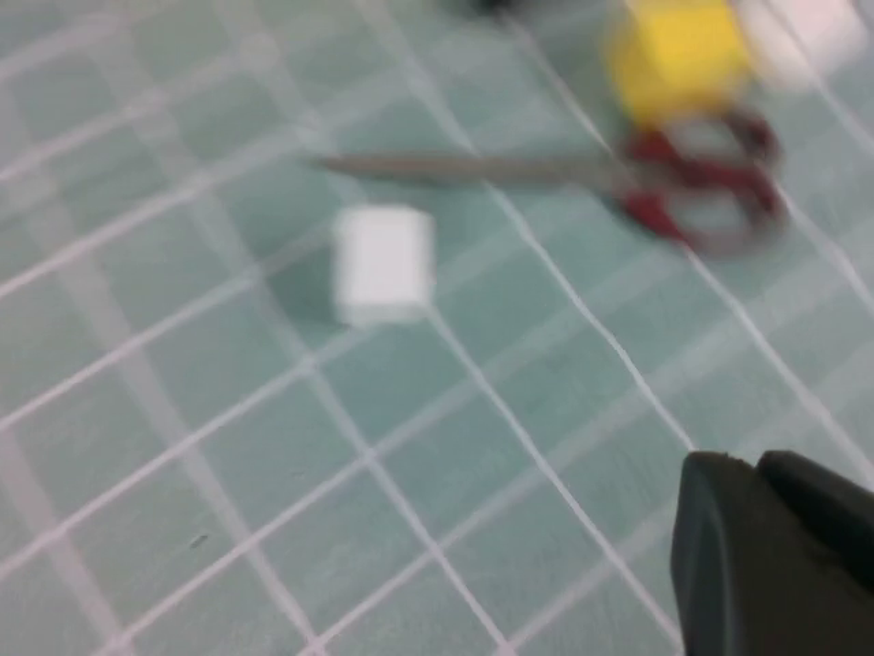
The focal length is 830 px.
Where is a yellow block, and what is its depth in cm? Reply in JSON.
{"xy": [678, 60], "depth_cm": 30.6}
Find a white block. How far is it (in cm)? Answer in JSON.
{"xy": [384, 249], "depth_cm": 27.6}
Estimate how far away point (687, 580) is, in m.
0.113
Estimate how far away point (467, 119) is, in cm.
33.1
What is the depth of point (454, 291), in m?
0.310
